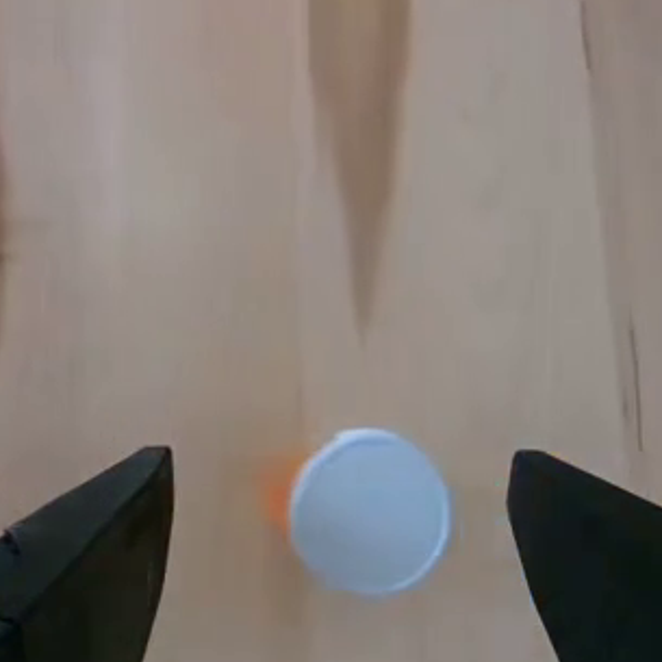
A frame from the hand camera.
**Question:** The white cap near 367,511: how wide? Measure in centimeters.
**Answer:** 2.7 cm

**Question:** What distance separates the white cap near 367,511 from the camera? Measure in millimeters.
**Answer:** 115 mm

